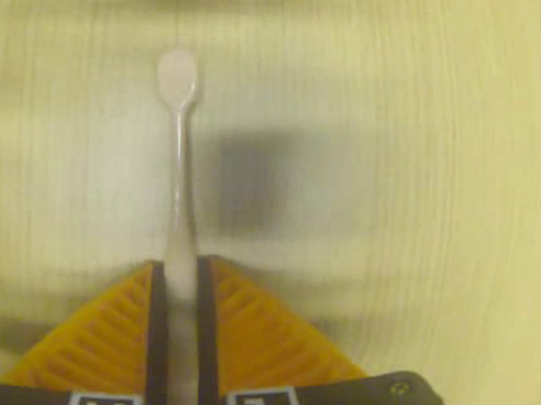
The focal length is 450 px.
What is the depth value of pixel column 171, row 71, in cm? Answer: ~11.8 centimeters
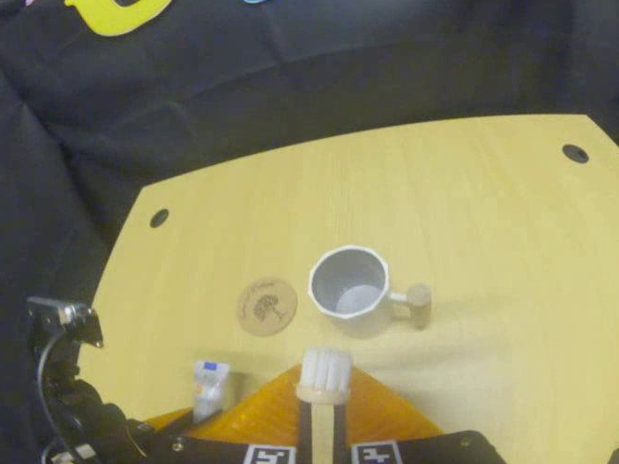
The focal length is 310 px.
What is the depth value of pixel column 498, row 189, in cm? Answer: ~33.6 centimeters
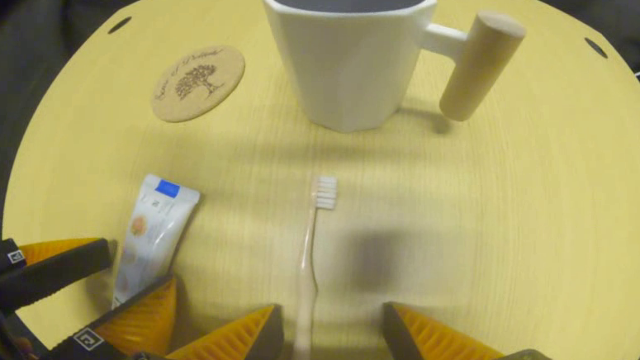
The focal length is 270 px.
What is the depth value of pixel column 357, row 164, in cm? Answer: ~13.5 centimeters
